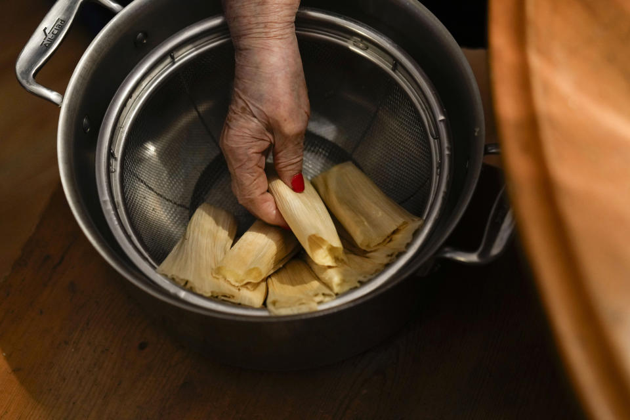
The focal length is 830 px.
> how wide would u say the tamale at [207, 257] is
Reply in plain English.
About 6.3 centimetres, judging by the image.
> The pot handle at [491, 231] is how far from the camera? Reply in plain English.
Maybe 58.6 centimetres.
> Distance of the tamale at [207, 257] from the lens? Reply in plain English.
The tamale at [207, 257] sits about 66.6 centimetres away.
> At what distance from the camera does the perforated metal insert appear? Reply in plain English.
78.4 centimetres, roughly.
